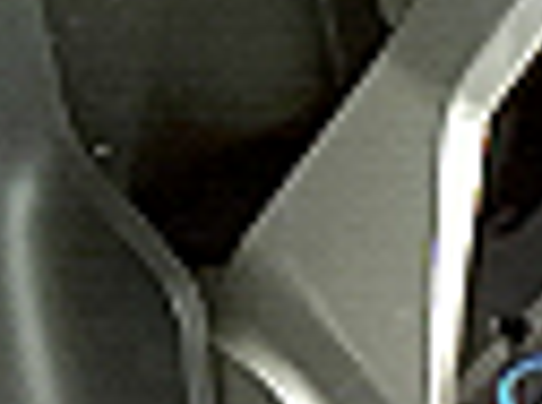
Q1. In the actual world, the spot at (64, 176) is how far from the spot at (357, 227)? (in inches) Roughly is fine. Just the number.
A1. 4

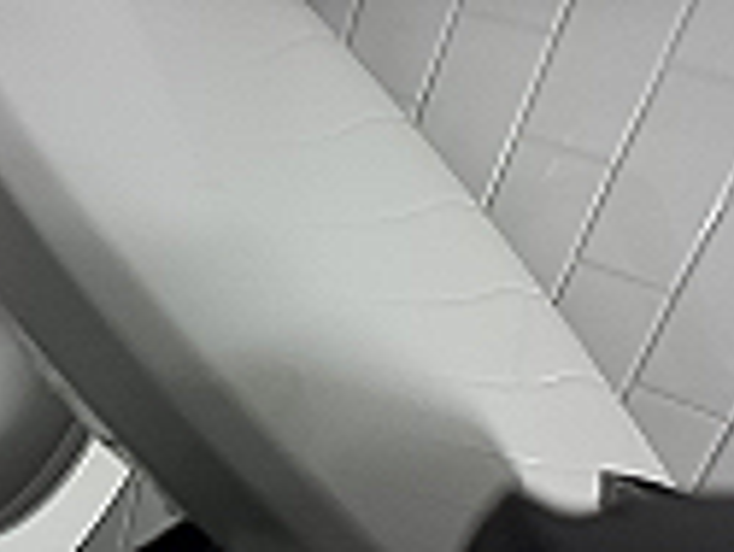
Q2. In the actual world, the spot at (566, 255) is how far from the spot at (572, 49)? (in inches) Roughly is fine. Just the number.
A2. 6

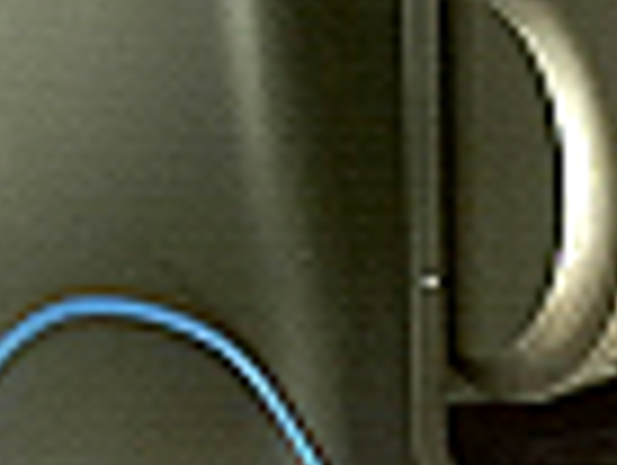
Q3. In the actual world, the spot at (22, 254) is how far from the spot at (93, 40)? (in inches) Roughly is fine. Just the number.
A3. 2

